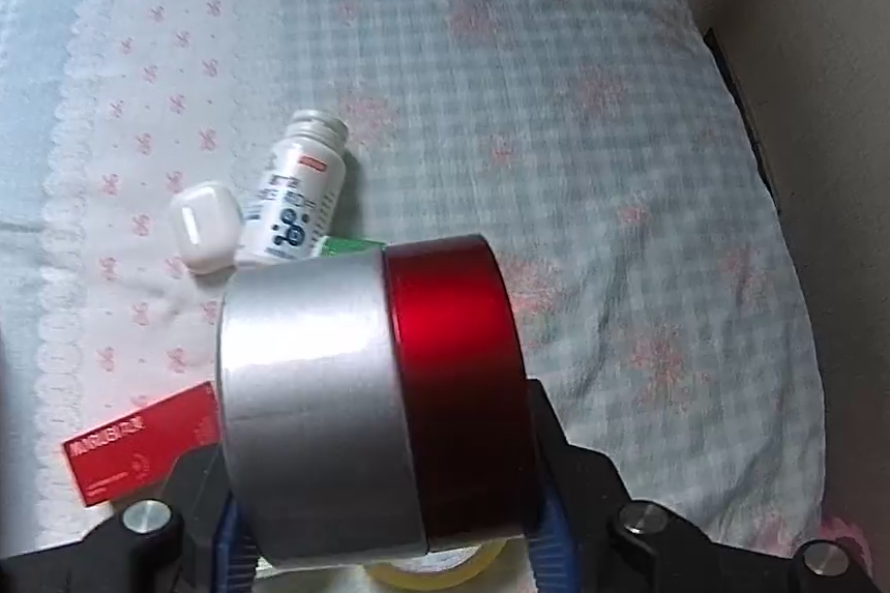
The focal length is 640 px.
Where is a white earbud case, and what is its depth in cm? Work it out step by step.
Location: (203, 228)
Edge pixels: (199, 184), (217, 273)
Size in the image = √((217 − 199)² + (273 − 184)²) = 91 px
Real size ≈ 5.9 cm
Depth = focal length × real size / size in the image = 640 × 5.9 / 91 = 41.5 cm
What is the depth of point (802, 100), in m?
0.519
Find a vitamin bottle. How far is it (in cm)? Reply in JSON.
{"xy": [298, 202], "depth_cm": 36.1}
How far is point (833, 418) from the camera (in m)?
0.476
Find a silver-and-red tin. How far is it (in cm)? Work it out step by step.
Location: (374, 404)
Edge pixels: (222, 430), (528, 382)
Size in the image = √((528 − 222)² + (430 − 382)²) = 310 px
Real size ≈ 4.3 cm
Depth = focal length × real size / size in the image = 640 × 4.3 / 310 = 8.9 cm
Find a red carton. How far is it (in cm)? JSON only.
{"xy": [141, 445], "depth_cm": 31.8}
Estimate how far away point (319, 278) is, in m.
0.094
